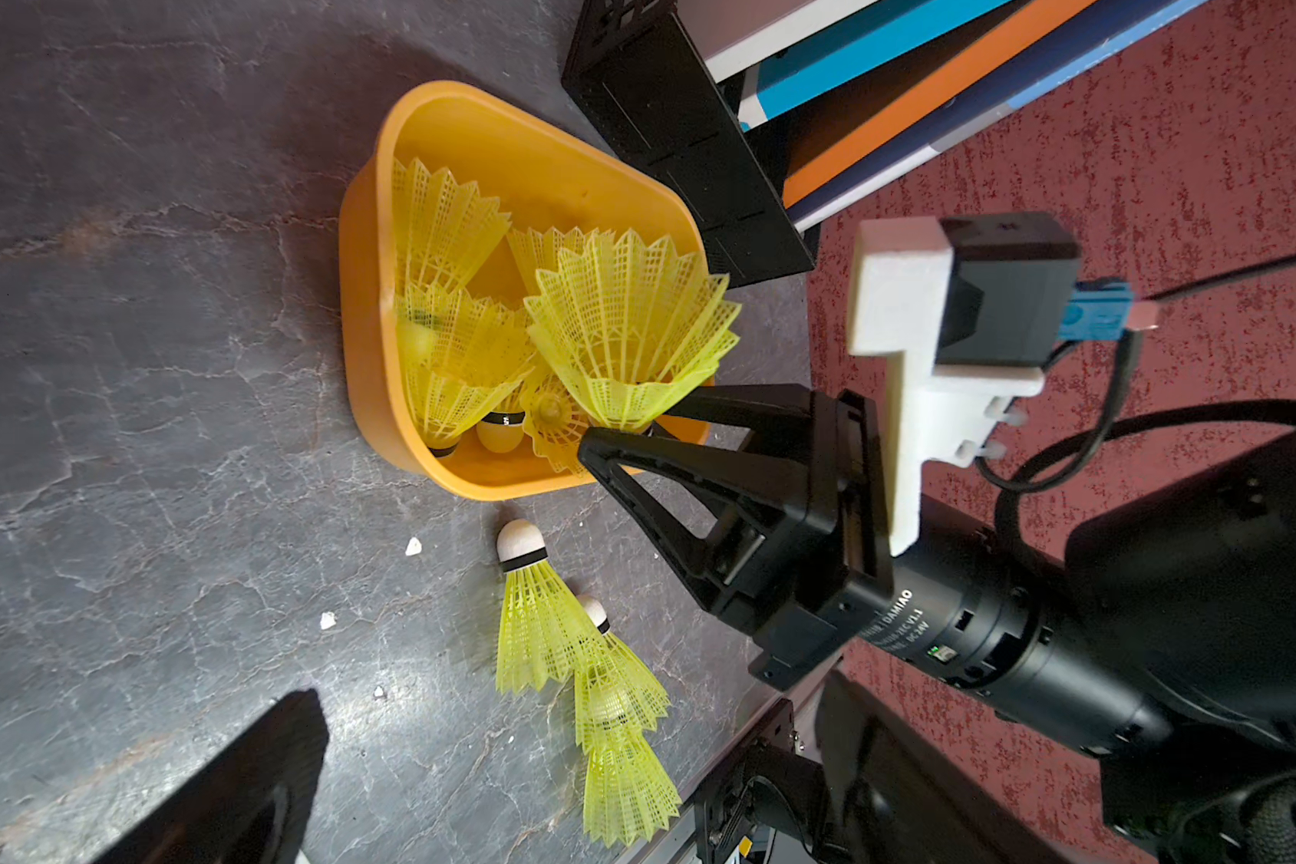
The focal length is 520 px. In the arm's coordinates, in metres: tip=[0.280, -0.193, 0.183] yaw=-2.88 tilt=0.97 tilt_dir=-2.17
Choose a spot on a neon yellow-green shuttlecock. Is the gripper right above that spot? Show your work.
Neon yellow-green shuttlecock: at (453, 225)
Spot straight below the gripper: (259, 581)
Offset right in the image ≈ 0.052 m
Offset up in the image ≈ 0.141 m
Image right, in the arm's axes = (cos(yaw), sin(yaw)) = (cos(-2.88), sin(-2.88)) = (-0.966, -0.259)
Image up, in the arm's axes = (-sin(yaw), cos(yaw)) = (0.259, -0.966)
Move = offset right * image right + offset up * image up = 0.052 * (-0.966, -0.259) + 0.141 * (0.259, -0.966) = (-0.014, -0.150) m
Target = tip + move = (0.280, -0.193) + (-0.014, -0.150) = (0.266, -0.343) m
Length of the move = sqrt((-0.014)^2 + (-0.150)^2) = 0.151 m
Lined up (within 0.02 m)? 0.151 >= 0.02, so no
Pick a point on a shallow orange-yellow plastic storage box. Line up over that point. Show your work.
Shallow orange-yellow plastic storage box: at (561, 184)
Spot straight below the gripper: (259, 581)
Offset right in the image ≈ 0.132 m
Offset up in the image ≈ 0.195 m
Image right, in the arm's axes = (cos(yaw), sin(yaw)) = (cos(-2.88), sin(-2.88)) = (-0.966, -0.259)
Image up, in the arm's axes = (-sin(yaw), cos(yaw)) = (0.259, -0.966)
Move = offset right * image right + offset up * image up = 0.132 * (-0.966, -0.259) + 0.195 * (0.259, -0.966) = (-0.077, -0.223) m
Target = tip + move = (0.280, -0.193) + (-0.077, -0.223) = (0.203, -0.416) m
Length of the move = sqrt((-0.077)^2 + (-0.223)^2) = 0.236 m
Lined up already (within 0.02 m)? 0.236 >= 0.02, so no
